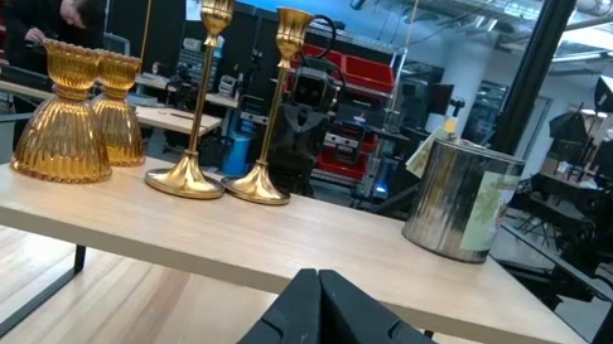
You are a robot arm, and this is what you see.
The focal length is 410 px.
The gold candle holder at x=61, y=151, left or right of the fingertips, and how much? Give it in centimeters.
Estimate: 16.8 centimeters left.
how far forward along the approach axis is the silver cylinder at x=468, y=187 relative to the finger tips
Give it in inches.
That'd be 8.6 inches.
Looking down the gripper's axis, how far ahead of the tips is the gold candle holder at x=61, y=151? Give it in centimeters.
The gold candle holder at x=61, y=151: 19.0 centimeters.
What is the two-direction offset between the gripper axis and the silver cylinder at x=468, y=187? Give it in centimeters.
You'd move 13.8 centimeters right and 3.0 centimeters down.
